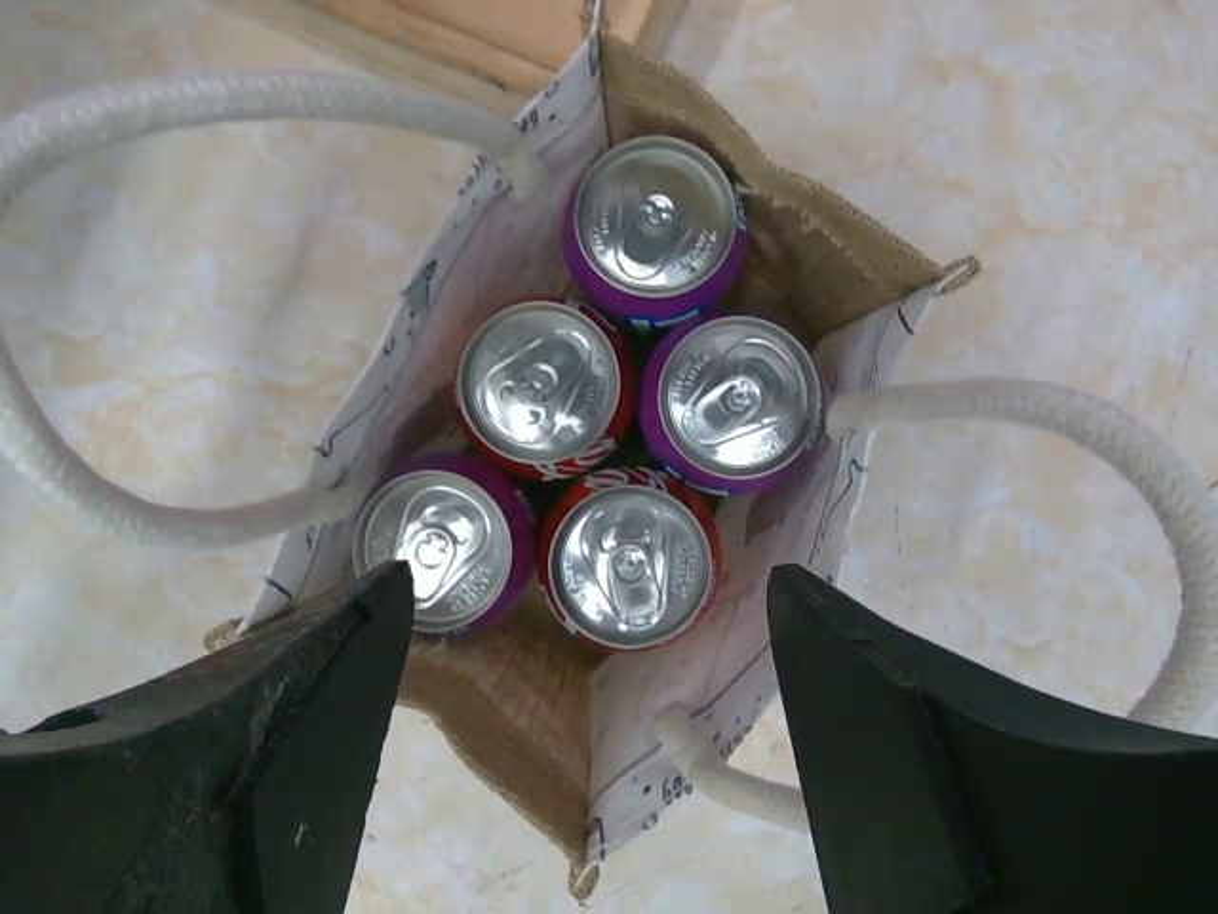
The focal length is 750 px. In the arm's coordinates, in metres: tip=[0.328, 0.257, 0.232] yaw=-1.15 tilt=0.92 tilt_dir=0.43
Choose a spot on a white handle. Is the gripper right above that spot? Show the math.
White handle: pixel (96, 119)
Spot straight below the gripper: (599, 538)
Gap right in the image ≈ -0.097 m
Gap up in the image ≈ 0.087 m
Image right, in the arm's axes = (cos(yaw), sin(yaw)) = (cos(-1.15), sin(-1.15)) = (0.408, -0.913)
Image up, in the arm's axes = (-sin(yaw), cos(yaw)) = (0.913, 0.408)
Move = gap right × image right + gap up × image up = -0.097 × (0.408, -0.913) + 0.087 × (0.913, 0.408) = (0.040, 0.124) m
Goal = tip + move = (0.328, 0.257) + (0.040, 0.124) = (0.368, 0.381) m
Distance to move = √(0.040² + 0.124²) = 0.130 m
Lined up (within 0.02 m)? 0.130 ≥ 0.02, so no
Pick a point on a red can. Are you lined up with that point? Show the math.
Red can: pixel (628, 551)
Spot straight below the gripper: (599, 538)
Gap right in the image ≈ 0.009 m
Gap up in the image ≈ -0.004 m
Image right, in the arm's axes = (cos(yaw), sin(yaw)) = (cos(-1.15), sin(-1.15)) = (0.408, -0.913)
Image up, in the arm's axes = (-sin(yaw), cos(yaw)) = (0.913, 0.408)
Move = gap right × image right + gap up × image up = 0.009 × (0.408, -0.913) + (-0.004) × (0.913, 0.408) = (0.000, -0.010) m
Goal = tip + move = (0.328, 0.257) + (0.000, -0.010) = (0.328, 0.247) m
Distance to move = √(0.000² + (-0.010)²) = 0.010 m
Lined up (within 0.02 m)? 0.010 < 0.02, so yes
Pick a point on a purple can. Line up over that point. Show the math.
Purple can: pixel (446, 515)
Spot straight below the gripper: (599, 538)
Gap right in the image ≈ -0.052 m
Gap up in the image ≈ 0.007 m
Image right, in the arm's axes = (cos(yaw), sin(yaw)) = (cos(-1.15), sin(-1.15)) = (0.408, -0.913)
Image up, in the arm's axes = (-sin(yaw), cos(yaw)) = (0.913, 0.408)
Move = gap right × image right + gap up × image up = -0.052 × (0.408, -0.913) + 0.007 × (0.913, 0.408) = (-0.015, 0.050) m
Goal = tip + move = (0.328, 0.257) + (-0.015, 0.050) = (0.313, 0.307) m
Distance to move = √((-0.015)² + 0.050²) = 0.052 m
Lined up already (within 0.02 m)? 0.052 ≥ 0.02, so no
